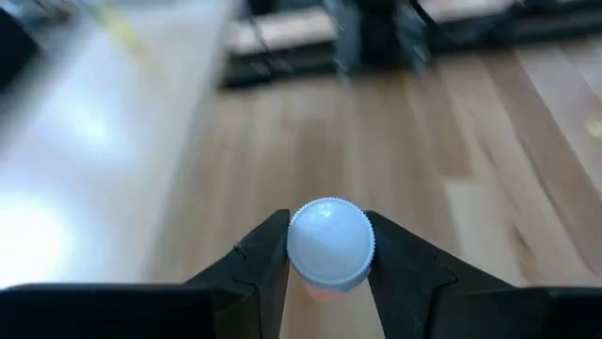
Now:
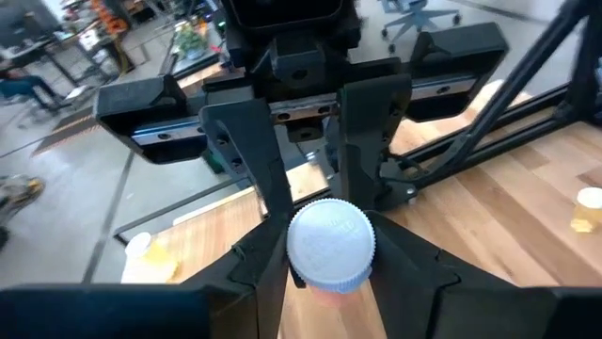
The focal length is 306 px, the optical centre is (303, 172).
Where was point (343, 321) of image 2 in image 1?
[297, 154]
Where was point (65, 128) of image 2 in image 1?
out of view
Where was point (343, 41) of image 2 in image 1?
moved
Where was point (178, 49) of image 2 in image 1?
out of view
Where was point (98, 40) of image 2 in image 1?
out of view
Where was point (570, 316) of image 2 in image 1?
on the gripper
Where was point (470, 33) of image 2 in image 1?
moved
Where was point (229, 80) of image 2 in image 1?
moved
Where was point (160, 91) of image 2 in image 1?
moved
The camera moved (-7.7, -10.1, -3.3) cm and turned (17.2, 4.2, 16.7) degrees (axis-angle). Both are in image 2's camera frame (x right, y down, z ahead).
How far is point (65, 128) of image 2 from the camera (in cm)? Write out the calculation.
In image 1: out of view, so can't triangulate
Depth by eye ≈ 417.6 cm
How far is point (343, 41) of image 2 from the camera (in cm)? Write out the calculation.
In image 1: it moved, so can't triangulate
Depth by eye ≈ 14.0 cm
